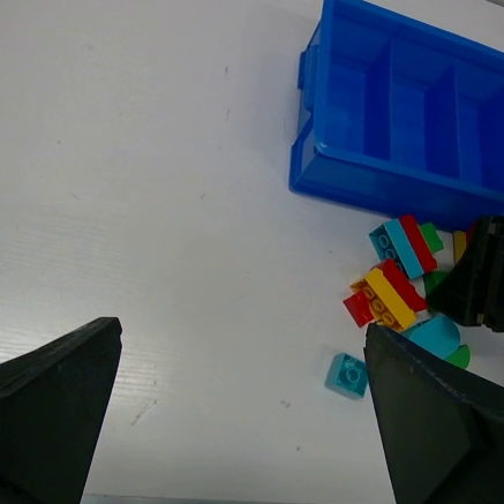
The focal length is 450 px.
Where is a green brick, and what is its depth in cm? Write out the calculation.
Position in the image: (428, 230)
Edges: (425, 224), (439, 251)
Apparent size = √((439 − 425)² + (251 − 224)²) = 30 px
Actual size ≈ 3.1 cm
Distance = focal length × actual size / apparent size = 450 × 3.1 / 30 = 46.5 cm
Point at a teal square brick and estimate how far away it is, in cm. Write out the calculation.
Position in the image: (346, 375)
Edges: (342, 393), (356, 359)
Apparent size = √((356 − 342)² + (393 − 359)²) = 37 px
Actual size ≈ 3.4 cm
Distance = focal length × actual size / apparent size = 450 × 3.4 / 37 = 41.4 cm
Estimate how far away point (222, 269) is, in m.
0.43
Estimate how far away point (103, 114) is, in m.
0.44
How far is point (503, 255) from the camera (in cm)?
37.6
